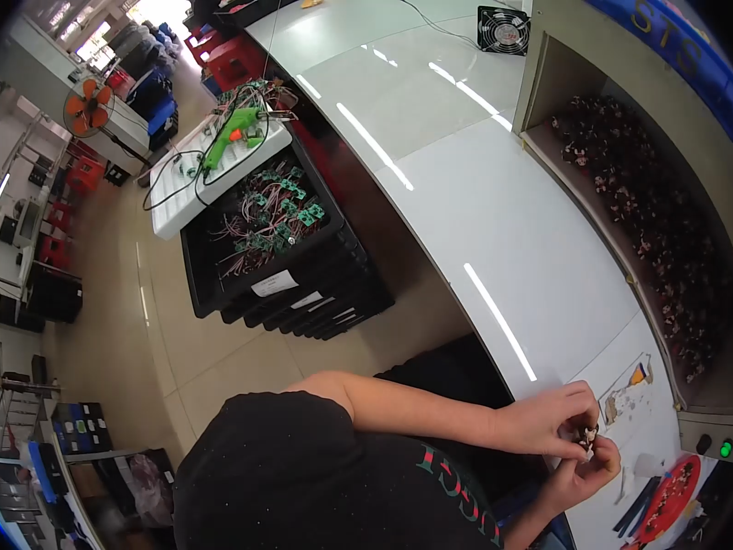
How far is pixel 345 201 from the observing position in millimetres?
1132

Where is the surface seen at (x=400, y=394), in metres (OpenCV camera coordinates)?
(0.039, 0.134, 0.296)

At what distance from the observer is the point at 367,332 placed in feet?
3.45

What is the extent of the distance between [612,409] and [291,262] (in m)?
0.53

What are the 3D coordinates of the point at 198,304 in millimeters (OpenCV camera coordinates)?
(-297, 50, 435)

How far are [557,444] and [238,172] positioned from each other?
64.0 centimetres

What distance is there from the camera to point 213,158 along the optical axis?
17.94 inches

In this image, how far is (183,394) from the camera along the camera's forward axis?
1220 millimetres

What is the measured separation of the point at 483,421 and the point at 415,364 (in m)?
0.23

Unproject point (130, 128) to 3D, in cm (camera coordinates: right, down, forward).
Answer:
(-181.9, -116.7, 138.1)

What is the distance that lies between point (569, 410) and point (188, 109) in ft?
9.07

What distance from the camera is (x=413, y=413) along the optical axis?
0.902 feet

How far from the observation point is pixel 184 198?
482 millimetres

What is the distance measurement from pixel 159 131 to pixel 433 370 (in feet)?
8.76

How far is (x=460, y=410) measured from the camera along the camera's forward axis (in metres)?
0.27

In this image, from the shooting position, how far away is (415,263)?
1.00 metres

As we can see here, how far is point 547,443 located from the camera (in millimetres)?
209
